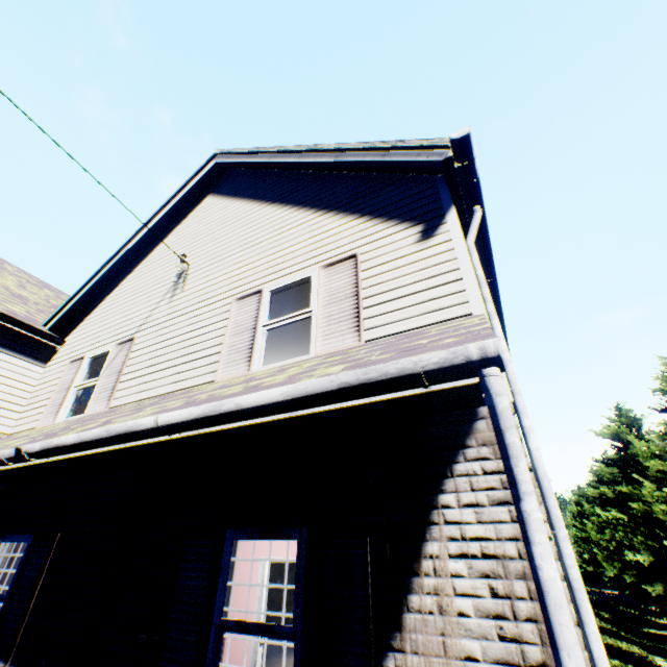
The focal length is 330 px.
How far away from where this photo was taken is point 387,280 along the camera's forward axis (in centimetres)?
440

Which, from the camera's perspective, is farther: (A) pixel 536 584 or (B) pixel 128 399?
(B) pixel 128 399

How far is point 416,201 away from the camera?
490 cm

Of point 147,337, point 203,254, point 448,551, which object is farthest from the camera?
point 203,254

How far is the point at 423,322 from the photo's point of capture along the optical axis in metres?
3.82

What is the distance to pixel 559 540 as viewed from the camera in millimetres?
2797

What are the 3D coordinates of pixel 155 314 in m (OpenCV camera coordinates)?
(-3.74, -0.41, 7.01)

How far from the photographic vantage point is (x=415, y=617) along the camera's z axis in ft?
8.39

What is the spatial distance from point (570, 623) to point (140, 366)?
6746mm

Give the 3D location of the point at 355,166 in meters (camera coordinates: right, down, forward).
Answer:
(0.37, -2.80, 5.58)

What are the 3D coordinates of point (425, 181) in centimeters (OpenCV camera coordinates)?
(139, -228, 502)

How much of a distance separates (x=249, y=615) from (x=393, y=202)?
8.59 metres

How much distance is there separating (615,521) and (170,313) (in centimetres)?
3672

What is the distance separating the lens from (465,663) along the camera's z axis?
2.31 m

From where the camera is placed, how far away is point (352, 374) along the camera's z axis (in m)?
2.18

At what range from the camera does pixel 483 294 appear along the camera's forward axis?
14.0 ft

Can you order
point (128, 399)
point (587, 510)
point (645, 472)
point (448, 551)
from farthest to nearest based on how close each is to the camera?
point (587, 510)
point (645, 472)
point (128, 399)
point (448, 551)

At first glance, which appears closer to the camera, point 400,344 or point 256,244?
point 400,344

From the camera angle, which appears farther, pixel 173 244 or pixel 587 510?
pixel 587 510

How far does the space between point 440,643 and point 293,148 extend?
7.46 m

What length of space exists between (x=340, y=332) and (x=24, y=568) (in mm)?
5880

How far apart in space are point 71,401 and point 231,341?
4411 millimetres

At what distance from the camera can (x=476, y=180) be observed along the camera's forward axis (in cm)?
471
